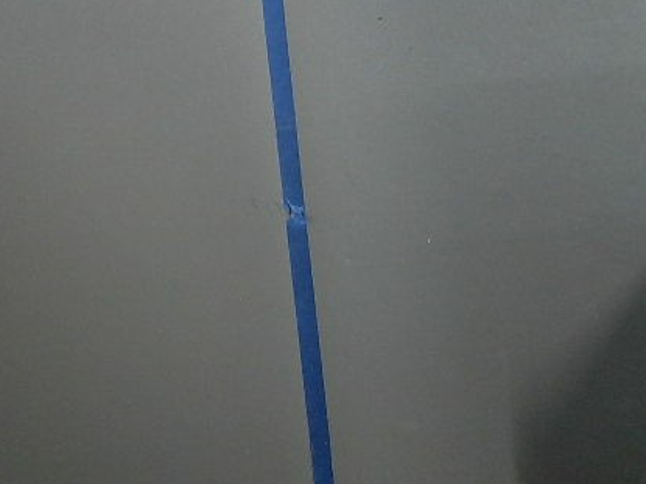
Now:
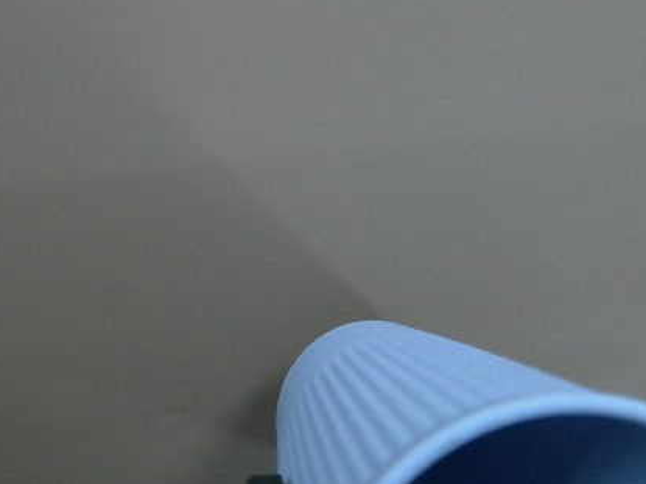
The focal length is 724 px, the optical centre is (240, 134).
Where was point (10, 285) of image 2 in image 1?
[620, 130]
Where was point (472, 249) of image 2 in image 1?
out of view
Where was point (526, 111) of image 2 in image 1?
out of view
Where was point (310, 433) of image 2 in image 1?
out of view
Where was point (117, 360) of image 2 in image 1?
out of view
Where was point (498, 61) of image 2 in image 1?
out of view
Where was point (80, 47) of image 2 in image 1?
out of view
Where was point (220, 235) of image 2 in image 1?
out of view
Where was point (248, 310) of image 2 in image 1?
out of view
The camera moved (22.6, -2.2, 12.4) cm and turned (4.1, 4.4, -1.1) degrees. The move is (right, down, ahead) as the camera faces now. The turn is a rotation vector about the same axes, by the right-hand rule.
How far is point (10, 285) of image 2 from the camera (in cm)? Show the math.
In image 1: (620, 130)
Lens distortion: small
With the camera's turn undone = (620, 130) rotated by (-4.1, -4.4, 1.1) degrees = (552, 188)
Disparity in x = 552 − 10 = 542 px
Pixels from centre = 552 − 240 = 312 px
Depth = (focal length × move right − pixels from centre × move ahead) ÷ disparity = (724 × 22.6 − 312 × 12.4) ÷ 542 = (16362.4 − 3868.8) ÷ 542 = 12493.6 ÷ 542 = 23.1 cm
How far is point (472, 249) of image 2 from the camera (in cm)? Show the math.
In image 1: out of view, so can't triangulate
Estimated depth ≈ 23.9 cm
